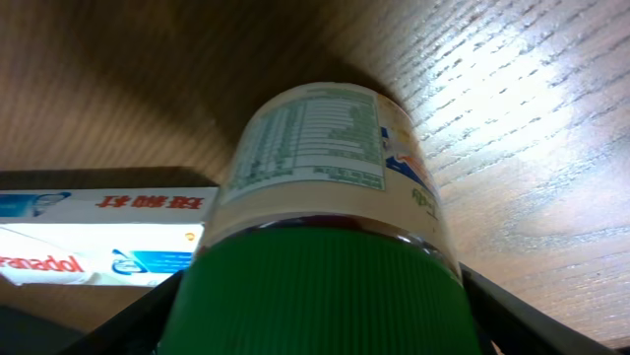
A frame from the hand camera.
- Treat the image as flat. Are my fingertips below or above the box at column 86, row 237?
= below
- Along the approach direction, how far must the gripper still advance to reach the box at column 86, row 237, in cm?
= 3.8
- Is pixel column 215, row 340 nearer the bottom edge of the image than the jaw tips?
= yes
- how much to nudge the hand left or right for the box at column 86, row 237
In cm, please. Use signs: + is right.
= -9.5
